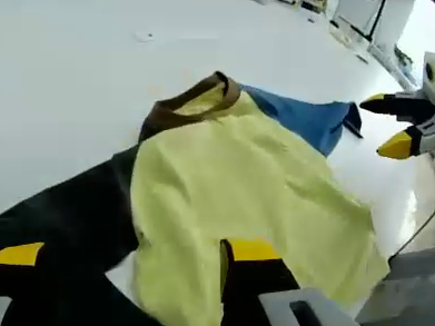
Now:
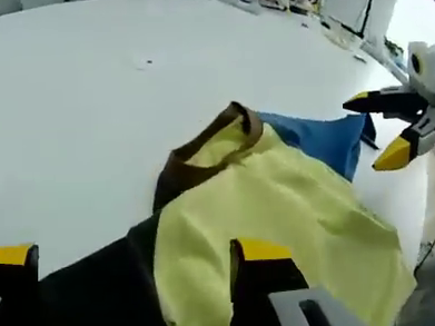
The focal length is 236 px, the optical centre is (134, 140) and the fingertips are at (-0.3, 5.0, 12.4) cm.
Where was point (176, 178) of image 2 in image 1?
[158, 121]
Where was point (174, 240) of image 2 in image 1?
[150, 167]
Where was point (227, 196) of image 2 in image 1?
[203, 144]
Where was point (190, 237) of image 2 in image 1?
[165, 168]
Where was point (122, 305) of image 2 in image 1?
[102, 215]
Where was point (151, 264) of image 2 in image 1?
[129, 183]
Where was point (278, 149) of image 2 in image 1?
[255, 116]
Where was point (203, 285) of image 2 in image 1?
[172, 209]
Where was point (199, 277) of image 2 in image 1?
[170, 202]
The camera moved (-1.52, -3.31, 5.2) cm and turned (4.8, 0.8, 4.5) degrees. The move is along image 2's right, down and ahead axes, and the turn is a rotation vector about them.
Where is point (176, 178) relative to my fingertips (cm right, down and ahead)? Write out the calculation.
Same point in image 1: (158, 121)
Lens distortion: small
Without the rotation = (158, 121) rotated by (-4.8, -0.8, -4.5) degrees = (154, 139)
Parallax in y = 139 - 178 = -39 px
Pixels from centre = 139 - 140 = -1 px
Depth = (focal length · move down - pixels from centre · move ahead) / parallax = (236 · (-3.31) - (-1) · 5.2) / (-39) = (-781.16 - (-5.2)) / (-39) = -775.96 / (-39) = 19.9 cm
Right of the camera = (x - centre x) · depth / focal length = (176 - 134) · 19.9 / 236 = 3.5 cm
Down from the camera = (y - centre y) · depth / focal length = (178 - 140) · 19.9 / 236 = 3.2 cm
Offset = (right, down, depth) - fingertips = (3.5, 3.2, 19.9) - (-0.3, 5.0, 12.4) = (3.8, -1.8, 7.5) cm
If I closed now, would that point be between the fingertips? no
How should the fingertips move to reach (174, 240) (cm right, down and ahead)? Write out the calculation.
Same point in image 1: (150, 167)
Lens distortion: too large to triangulate
Depth by eye ≈ 16.8 cm
Right of the camera ≈ 3.0 cm
Down from the camera ≈ 7.7 cm
Offset = (right, down, depth) - fingertips = (3.0, 7.7, 16.8) - (-0.3, 5.0, 12.4) = (3.3, 2.7, 4.4) cm
If I closed now, would that point be between the fingertips? no
